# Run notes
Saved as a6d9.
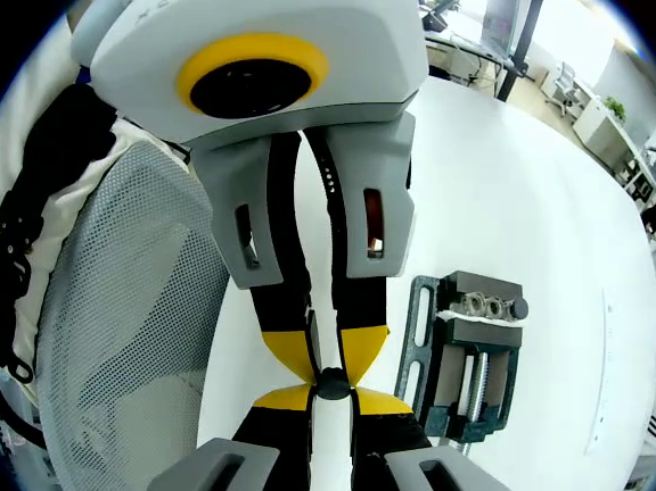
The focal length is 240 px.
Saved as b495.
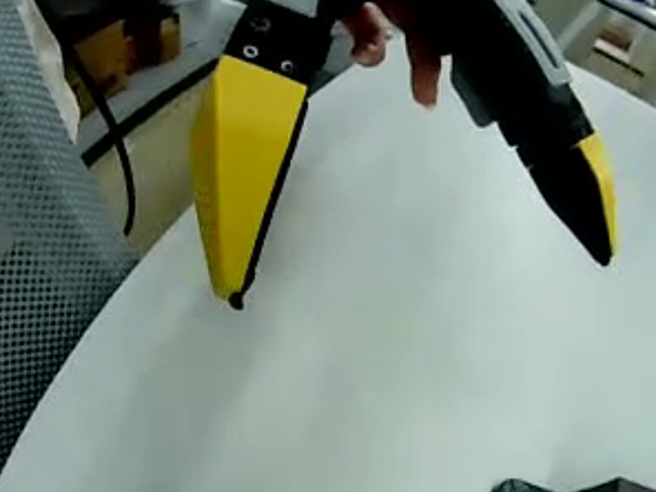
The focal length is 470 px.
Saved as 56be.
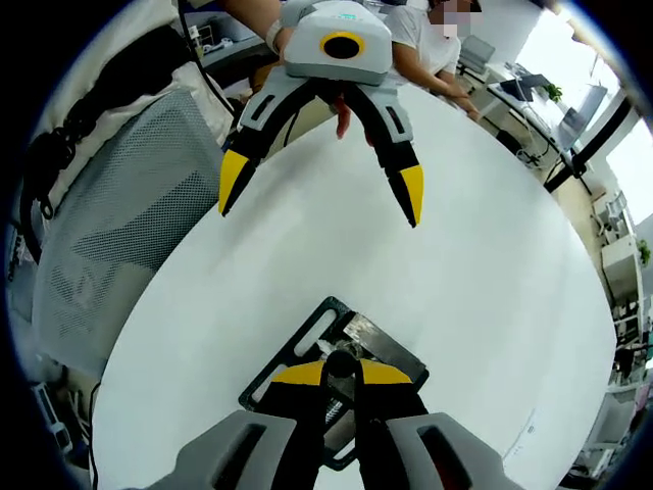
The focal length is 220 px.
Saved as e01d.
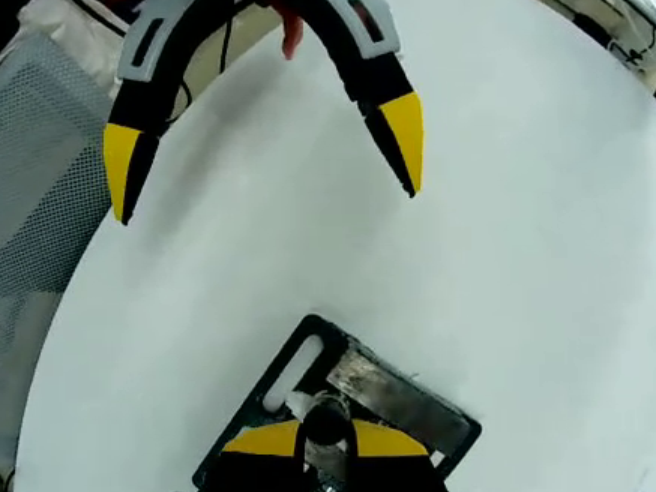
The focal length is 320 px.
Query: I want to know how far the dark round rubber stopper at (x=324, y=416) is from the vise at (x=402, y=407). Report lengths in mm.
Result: 47
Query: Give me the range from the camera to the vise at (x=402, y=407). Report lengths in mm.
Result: 137
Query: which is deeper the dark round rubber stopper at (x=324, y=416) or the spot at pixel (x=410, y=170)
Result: spot at pixel (x=410, y=170)
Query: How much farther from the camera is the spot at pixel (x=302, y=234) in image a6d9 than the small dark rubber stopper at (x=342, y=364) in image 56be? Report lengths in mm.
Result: 142
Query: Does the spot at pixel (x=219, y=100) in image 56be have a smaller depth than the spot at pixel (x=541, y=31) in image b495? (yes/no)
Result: No
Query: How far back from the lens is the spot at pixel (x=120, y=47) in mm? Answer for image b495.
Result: 1403
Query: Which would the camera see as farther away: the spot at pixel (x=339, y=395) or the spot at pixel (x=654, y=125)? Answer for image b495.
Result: spot at pixel (x=654, y=125)
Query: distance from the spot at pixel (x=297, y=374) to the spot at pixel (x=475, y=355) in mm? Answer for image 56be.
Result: 228
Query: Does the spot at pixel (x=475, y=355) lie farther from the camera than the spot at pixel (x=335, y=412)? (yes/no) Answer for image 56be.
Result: Yes
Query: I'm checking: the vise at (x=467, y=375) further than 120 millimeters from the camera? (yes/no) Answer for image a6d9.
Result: Yes
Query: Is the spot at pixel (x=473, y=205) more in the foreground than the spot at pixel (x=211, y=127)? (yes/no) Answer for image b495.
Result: No
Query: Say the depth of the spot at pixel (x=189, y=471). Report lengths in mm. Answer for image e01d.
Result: 170
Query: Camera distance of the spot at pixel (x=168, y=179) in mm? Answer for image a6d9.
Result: 187
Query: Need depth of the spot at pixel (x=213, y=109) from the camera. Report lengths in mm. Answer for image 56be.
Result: 219
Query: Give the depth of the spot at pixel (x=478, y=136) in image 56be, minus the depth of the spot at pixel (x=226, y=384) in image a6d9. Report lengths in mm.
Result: 145
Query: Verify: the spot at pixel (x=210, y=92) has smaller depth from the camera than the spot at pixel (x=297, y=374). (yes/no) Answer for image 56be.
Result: No
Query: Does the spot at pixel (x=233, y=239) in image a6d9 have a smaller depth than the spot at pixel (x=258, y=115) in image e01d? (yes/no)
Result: Yes
